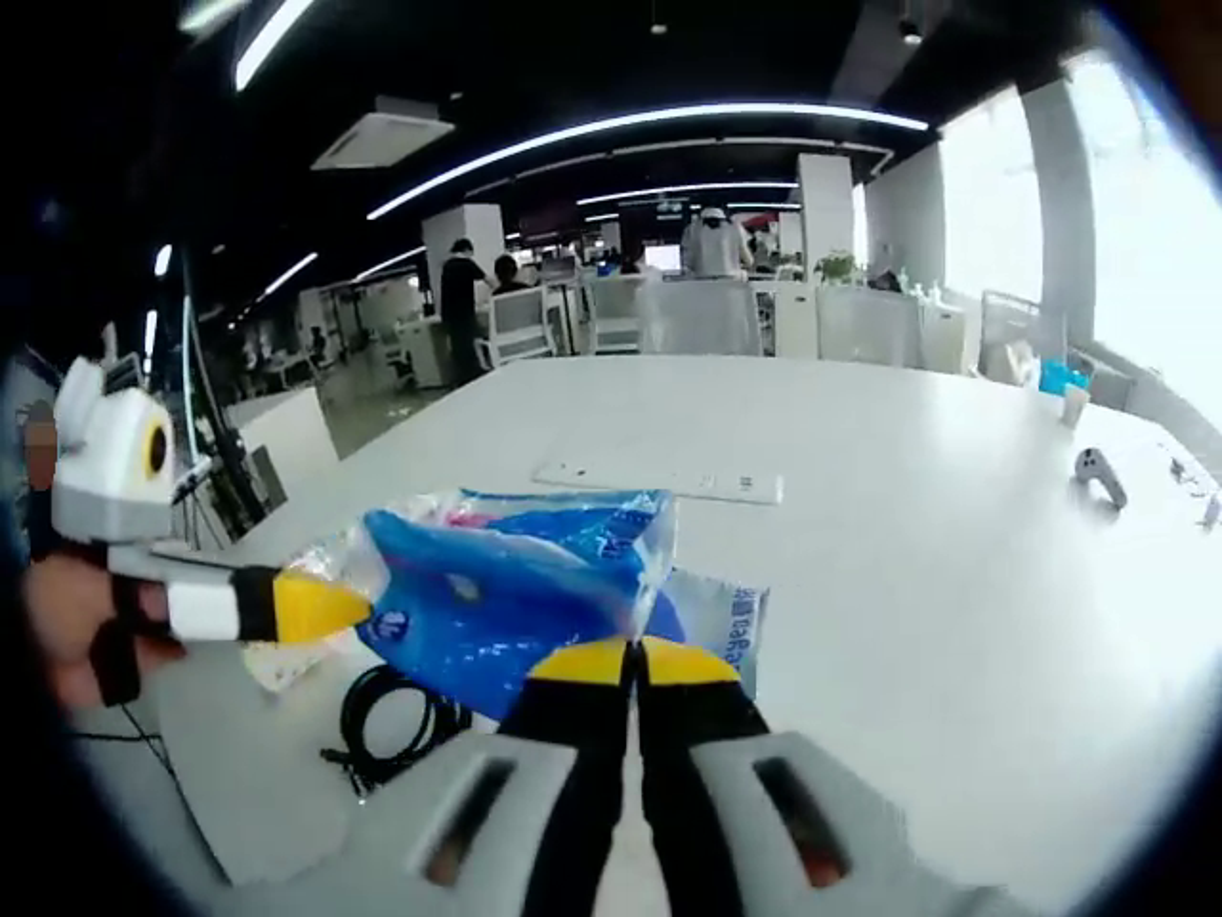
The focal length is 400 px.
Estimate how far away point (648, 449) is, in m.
0.54
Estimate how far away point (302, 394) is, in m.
1.49
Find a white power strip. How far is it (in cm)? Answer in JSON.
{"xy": [707, 486], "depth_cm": 44.2}
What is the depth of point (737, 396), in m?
0.69
